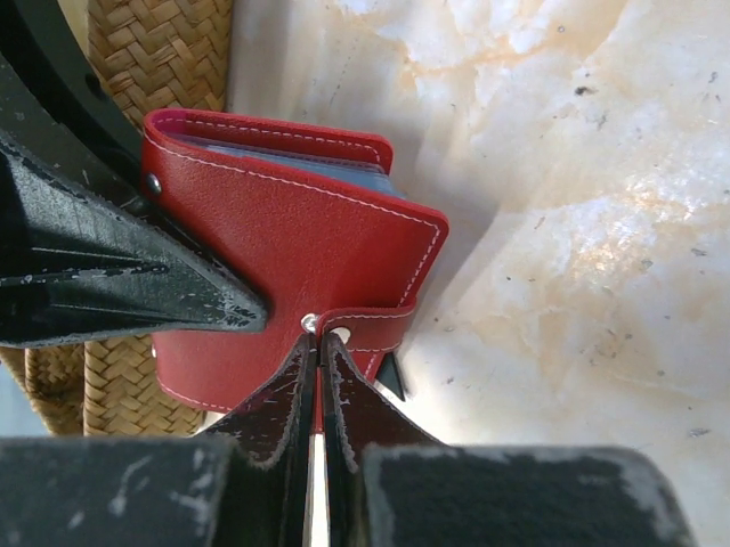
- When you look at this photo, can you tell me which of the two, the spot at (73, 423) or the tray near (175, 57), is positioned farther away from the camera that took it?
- The spot at (73, 423), I'd say.
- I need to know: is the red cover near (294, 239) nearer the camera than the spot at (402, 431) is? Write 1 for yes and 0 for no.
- 0
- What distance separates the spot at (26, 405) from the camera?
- I'd estimate 478 mm.
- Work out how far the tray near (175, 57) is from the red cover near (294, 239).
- Around 106 mm.
